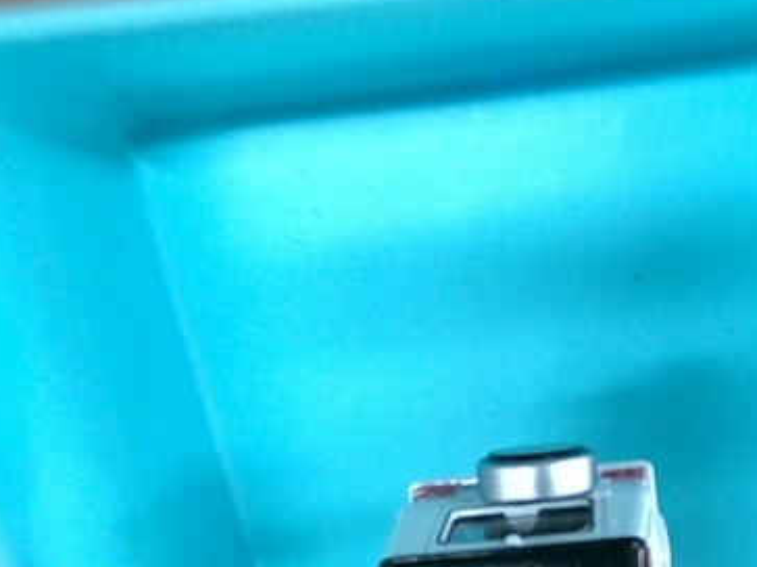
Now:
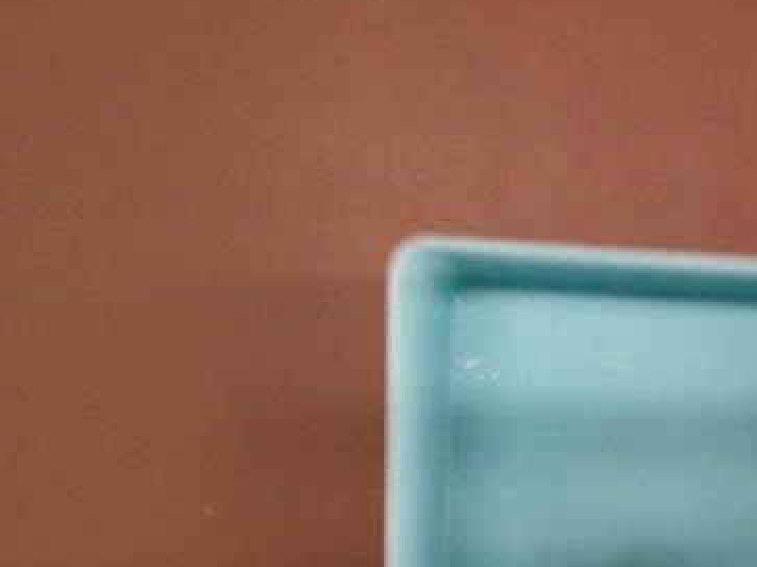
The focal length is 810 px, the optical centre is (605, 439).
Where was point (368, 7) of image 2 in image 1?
out of view
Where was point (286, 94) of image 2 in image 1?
out of view
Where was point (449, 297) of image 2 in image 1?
[117, 157]
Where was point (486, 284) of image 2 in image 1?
[170, 129]
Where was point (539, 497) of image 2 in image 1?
[349, 441]
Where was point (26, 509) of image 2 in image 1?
out of view
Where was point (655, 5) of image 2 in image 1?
out of view
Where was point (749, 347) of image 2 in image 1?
[616, 155]
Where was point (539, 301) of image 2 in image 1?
[266, 142]
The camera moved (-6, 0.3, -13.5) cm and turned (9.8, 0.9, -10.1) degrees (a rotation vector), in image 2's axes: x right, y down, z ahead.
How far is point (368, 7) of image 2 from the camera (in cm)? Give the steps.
Same point in image 1: out of view, so can't triangulate
Depth by eye ≈ 35.8 cm
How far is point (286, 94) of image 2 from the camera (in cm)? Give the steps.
Same point in image 1: out of view, so can't triangulate
Depth by eye ≈ 36.1 cm
